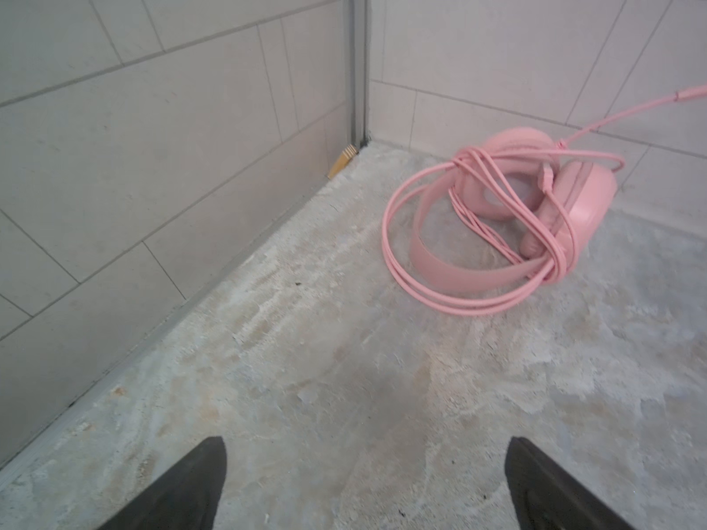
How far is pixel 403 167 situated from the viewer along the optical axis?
45.7 centimetres

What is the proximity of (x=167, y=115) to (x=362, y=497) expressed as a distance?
13.45 inches

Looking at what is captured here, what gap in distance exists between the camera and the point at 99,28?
0.763 ft

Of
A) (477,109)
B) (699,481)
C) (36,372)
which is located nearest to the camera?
(699,481)

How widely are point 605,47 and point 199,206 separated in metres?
0.48

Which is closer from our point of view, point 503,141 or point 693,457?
point 693,457

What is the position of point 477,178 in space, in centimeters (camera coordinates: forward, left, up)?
(31.5, -13.3, 8.5)

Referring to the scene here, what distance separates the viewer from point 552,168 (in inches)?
11.26

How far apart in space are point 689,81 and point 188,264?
1.897 feet

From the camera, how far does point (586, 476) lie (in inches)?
7.76

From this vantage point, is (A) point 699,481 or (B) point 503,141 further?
(B) point 503,141

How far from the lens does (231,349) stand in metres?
0.27

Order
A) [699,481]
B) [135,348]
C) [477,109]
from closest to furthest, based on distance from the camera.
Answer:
[699,481]
[135,348]
[477,109]

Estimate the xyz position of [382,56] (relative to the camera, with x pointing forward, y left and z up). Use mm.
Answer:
(464, -45, 294)

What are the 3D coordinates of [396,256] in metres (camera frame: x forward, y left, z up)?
(0.340, -0.049, 0.008)

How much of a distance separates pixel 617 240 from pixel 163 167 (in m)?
0.51

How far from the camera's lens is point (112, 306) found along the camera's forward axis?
0.971 feet

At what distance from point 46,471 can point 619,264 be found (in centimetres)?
54.9

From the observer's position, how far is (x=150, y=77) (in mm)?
268

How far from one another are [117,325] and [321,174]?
0.34 metres

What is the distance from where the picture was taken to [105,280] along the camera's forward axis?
284 mm

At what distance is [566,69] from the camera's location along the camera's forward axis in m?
0.36

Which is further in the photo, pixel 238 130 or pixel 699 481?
pixel 238 130
